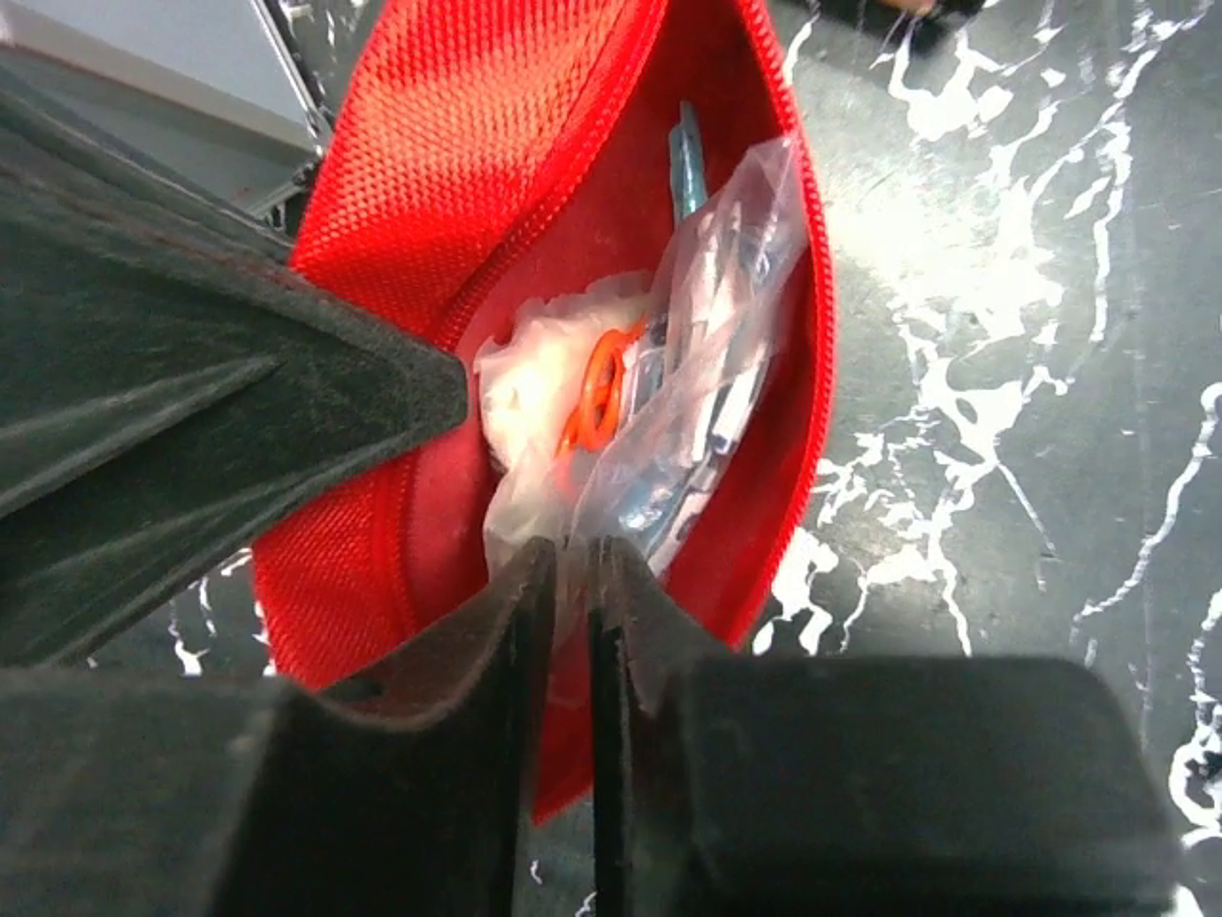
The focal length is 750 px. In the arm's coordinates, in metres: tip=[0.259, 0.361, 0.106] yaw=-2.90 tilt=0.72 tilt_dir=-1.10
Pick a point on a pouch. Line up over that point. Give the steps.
Pouch: at (493, 180)
Going straight down, the gripper lands at: (571, 550)
Offset right in the picture ≈ 0.000 m
Offset up in the picture ≈ 0.062 m
Picture right, in the arm's axes = (cos(yaw), sin(yaw)) = (cos(-2.90), sin(-2.90)) = (-0.971, -0.239)
Picture up, in the arm's axes = (-sin(yaw), cos(yaw)) = (0.239, -0.971)
Move = offset right × picture right + offset up × picture up = 0.000 × (-0.971, -0.239) + 0.062 × (0.239, -0.971) = (0.015, -0.060) m
Target = tip + move = (0.259, 0.361) + (0.015, -0.060) = (0.274, 0.301) m
Distance to move = √(0.015² + (-0.060)²) = 0.062 m
Already lined up (within 0.02 m)? 0.062 ≥ 0.02, so no
